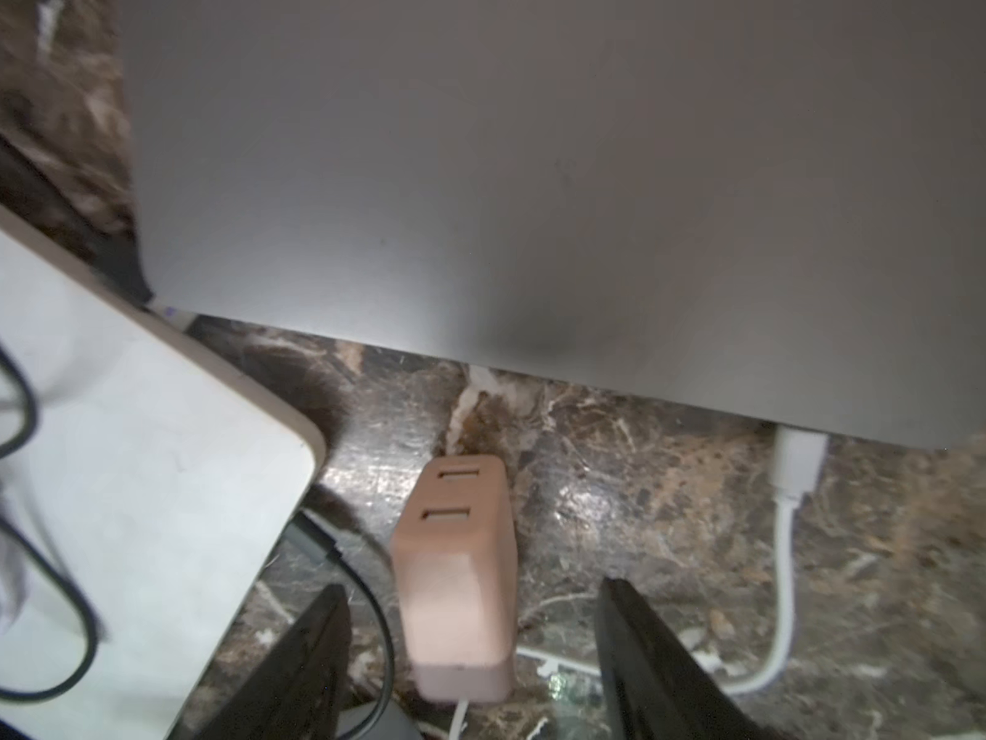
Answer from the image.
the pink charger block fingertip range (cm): 0.8
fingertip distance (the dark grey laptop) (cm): 9.1
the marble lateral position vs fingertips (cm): 5.5 to the right
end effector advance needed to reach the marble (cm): 3.4
